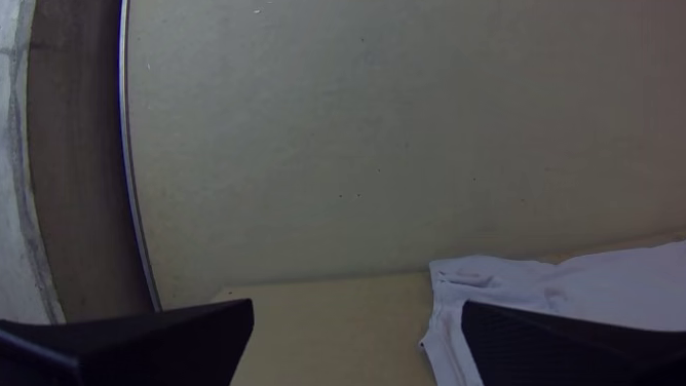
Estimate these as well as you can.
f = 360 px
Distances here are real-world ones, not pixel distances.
The straight-line distance between the spot at (498, 357) and the spot at (85, 319) is 25 inches.
The nearer to the camera, of the spot at (350, 186) and the spot at (375, 333), is the spot at (375, 333).
Looking through the camera, the spot at (136, 36) is about 21 inches away.
Comparing the spot at (85, 319) with the spot at (510, 337), the nearer to the camera is the spot at (510, 337).
